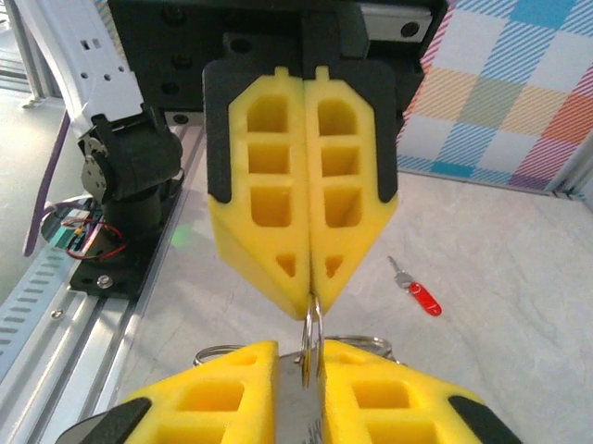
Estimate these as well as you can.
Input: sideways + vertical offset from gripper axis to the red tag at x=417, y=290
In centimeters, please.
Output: 15.0 cm right, 19.7 cm down
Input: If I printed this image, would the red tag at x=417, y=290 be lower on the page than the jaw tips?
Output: no
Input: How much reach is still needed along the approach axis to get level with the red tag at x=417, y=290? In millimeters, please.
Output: around 294 mm
